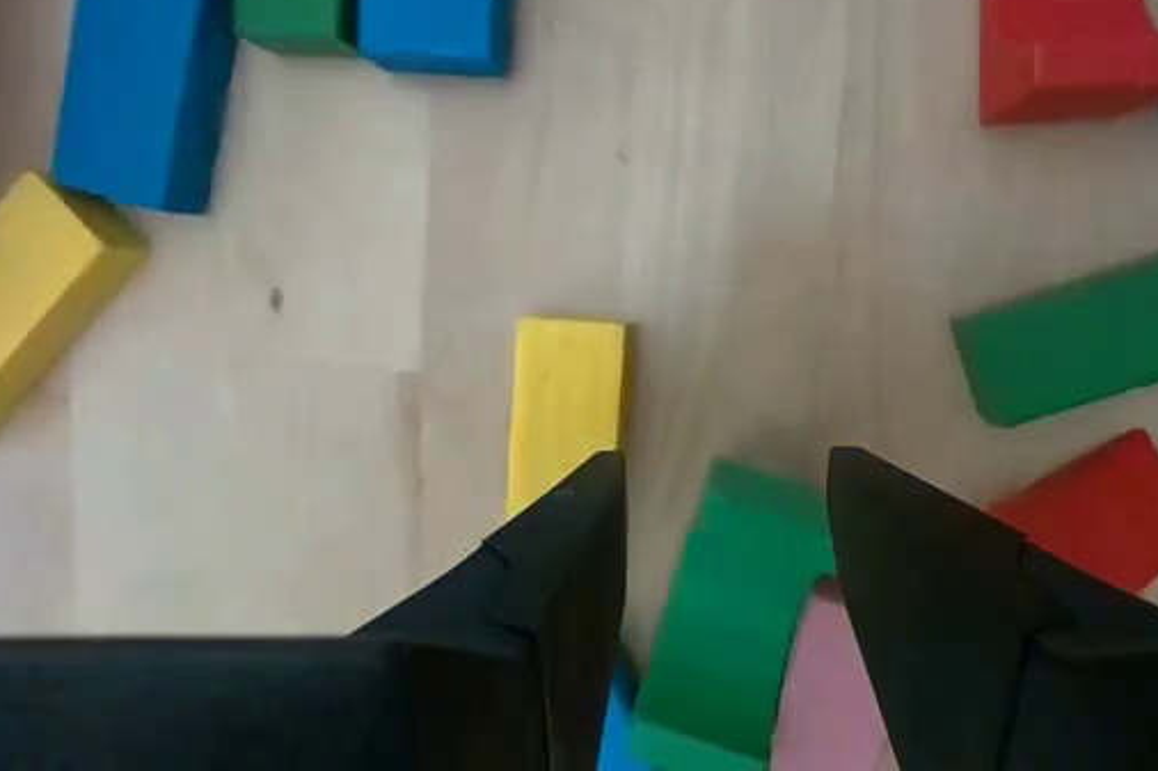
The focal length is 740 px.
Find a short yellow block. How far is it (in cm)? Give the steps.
Location: (566, 401)
Edge pixels: (508, 416), (627, 422)
Span in pixels = √((627 − 508)² + (422 − 416)²) = 119 px
Physical span ≈ 2.6 cm
Distance = focal length × physical span / span in pixels = 740 × 2.6 / 119 = 16.2 cm
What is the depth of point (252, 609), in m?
0.189
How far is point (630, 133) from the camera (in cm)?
16.9
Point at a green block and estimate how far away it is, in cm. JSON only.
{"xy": [735, 589], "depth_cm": 15.8}
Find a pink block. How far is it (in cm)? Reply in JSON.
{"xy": [838, 680], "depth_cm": 17.7}
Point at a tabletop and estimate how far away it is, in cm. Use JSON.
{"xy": [788, 245], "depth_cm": 16.9}
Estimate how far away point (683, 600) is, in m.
0.158
